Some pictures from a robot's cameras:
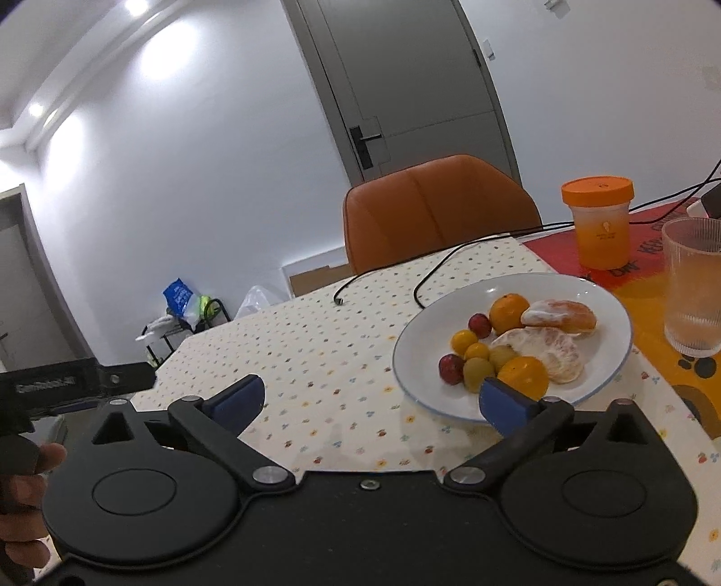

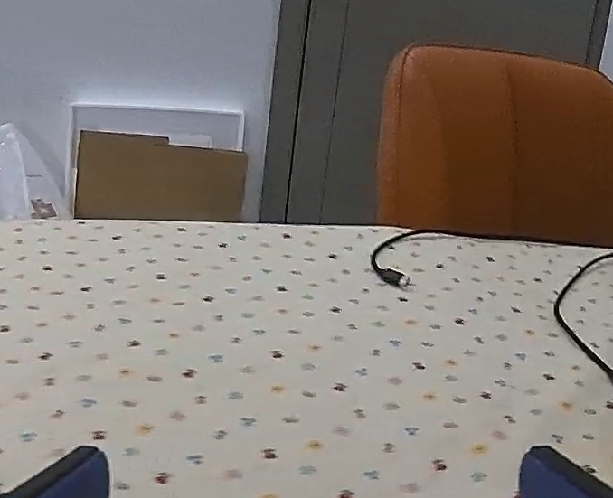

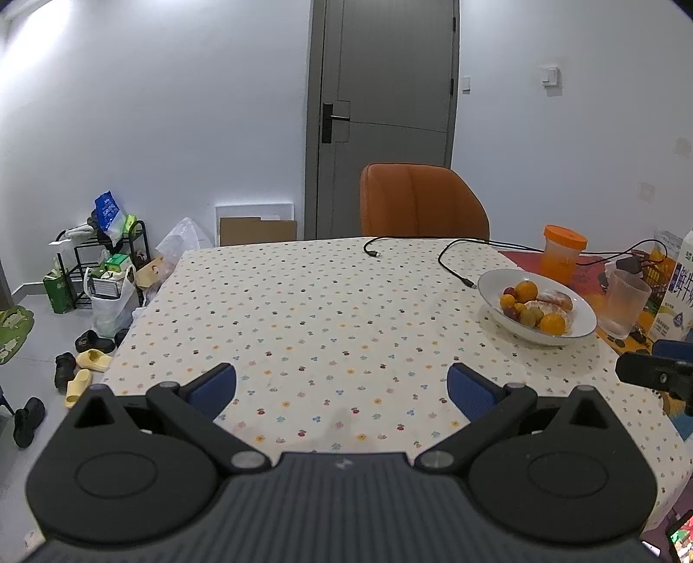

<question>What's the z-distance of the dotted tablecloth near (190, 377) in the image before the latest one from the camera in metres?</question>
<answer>0.39 metres</answer>
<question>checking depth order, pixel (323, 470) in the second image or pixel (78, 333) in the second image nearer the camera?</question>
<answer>Pixel (323, 470) in the second image</answer>
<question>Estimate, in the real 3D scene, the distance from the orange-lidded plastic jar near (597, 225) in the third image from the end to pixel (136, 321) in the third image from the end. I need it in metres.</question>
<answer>2.72 metres</answer>
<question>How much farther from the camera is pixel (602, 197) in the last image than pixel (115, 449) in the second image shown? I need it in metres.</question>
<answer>0.48 metres</answer>
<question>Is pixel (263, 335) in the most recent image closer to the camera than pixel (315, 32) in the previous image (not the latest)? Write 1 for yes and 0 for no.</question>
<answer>1</answer>
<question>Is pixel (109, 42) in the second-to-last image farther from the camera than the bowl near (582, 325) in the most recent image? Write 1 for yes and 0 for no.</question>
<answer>1</answer>
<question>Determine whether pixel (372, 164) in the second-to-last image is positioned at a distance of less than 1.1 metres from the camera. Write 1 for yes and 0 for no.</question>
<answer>0</answer>
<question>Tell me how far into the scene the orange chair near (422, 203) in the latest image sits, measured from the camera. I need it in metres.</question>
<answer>0.92 metres</answer>
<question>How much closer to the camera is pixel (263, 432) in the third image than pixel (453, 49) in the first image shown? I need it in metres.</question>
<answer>1.12 metres</answer>
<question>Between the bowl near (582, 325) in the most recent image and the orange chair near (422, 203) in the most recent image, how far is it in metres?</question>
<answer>0.62 metres</answer>
